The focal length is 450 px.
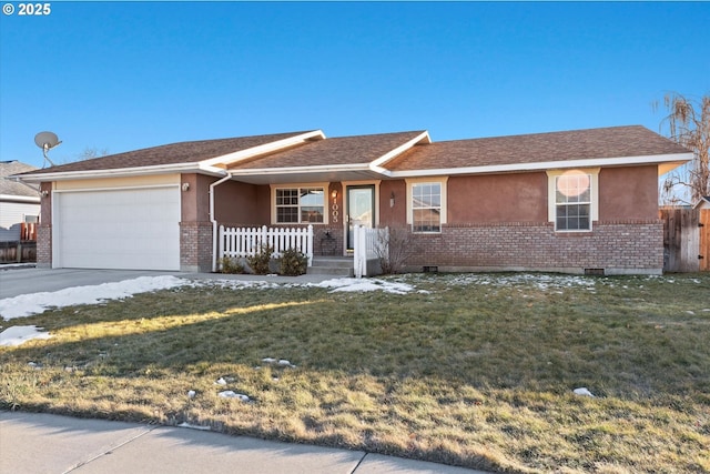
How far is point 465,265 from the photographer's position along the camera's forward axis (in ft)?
41.4

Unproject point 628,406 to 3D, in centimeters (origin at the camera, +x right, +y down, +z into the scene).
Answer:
(192, 119, 319)

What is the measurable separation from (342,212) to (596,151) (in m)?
7.13

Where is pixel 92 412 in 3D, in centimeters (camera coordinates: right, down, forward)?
(-187, 125, 323)

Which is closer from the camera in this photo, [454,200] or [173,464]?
[173,464]

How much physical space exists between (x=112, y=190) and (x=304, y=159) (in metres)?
5.57

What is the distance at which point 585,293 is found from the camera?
8.18 meters

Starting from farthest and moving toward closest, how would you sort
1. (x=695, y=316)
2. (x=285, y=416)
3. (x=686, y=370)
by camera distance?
(x=695, y=316) > (x=686, y=370) > (x=285, y=416)

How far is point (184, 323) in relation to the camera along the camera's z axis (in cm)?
605

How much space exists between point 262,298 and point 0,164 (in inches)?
914

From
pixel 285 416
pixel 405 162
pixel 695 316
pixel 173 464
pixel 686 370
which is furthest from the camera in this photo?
pixel 405 162

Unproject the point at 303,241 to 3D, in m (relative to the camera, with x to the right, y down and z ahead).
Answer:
(-1.36, 0.12, 11.96)

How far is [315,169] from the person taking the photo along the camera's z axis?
12.0m

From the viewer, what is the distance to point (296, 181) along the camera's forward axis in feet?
46.3

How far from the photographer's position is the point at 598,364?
4.12 metres

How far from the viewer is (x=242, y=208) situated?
14.1 meters

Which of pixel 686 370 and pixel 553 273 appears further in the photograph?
pixel 553 273

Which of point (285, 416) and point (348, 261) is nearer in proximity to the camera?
point (285, 416)

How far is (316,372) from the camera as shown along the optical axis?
4031 millimetres

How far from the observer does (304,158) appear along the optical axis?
13.2 metres

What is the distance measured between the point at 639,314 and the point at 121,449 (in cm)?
633

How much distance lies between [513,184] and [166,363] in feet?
33.8

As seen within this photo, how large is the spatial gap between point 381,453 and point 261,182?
41.0 feet
